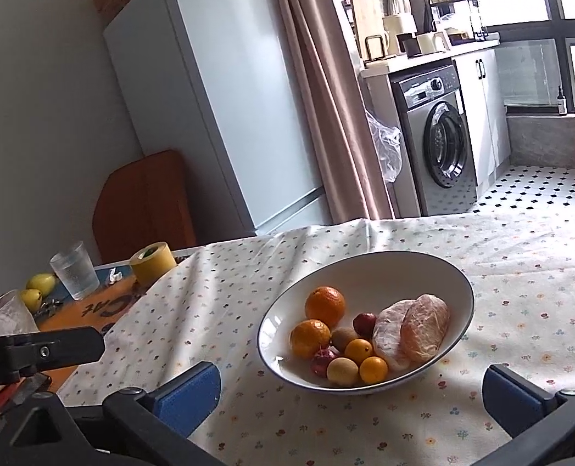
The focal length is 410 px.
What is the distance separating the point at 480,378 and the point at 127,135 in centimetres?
148.9

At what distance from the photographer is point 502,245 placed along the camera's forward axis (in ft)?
1.48

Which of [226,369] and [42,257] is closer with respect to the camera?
[226,369]

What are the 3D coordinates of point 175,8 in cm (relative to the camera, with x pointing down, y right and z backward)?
(-63.1, -33.4, -100.0)

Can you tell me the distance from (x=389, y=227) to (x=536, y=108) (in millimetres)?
2484

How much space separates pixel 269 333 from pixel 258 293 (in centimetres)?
15.1

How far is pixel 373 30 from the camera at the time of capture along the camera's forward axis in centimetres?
165.4

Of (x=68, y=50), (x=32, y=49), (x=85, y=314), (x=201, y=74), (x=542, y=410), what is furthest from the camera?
(x=68, y=50)

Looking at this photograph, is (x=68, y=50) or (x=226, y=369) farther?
(x=68, y=50)

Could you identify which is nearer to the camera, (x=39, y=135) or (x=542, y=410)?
(x=542, y=410)

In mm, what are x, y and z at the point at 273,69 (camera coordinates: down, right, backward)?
(-519, -56, -1234)

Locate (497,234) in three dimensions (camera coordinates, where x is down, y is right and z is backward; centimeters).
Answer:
(-0.1, 26.7, -47.7)

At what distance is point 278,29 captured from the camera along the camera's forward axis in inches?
48.28

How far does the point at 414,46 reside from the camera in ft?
6.10

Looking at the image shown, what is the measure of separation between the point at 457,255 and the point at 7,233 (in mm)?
1383

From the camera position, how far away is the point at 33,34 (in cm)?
115.0

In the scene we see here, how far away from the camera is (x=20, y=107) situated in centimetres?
117.4

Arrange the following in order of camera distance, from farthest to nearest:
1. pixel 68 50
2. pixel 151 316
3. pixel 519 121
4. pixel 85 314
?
pixel 519 121
pixel 68 50
pixel 85 314
pixel 151 316

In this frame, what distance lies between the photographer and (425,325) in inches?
12.98

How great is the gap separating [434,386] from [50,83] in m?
1.52

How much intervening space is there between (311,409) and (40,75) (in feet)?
4.81

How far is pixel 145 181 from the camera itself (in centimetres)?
133.0

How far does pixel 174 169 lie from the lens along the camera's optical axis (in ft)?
4.16
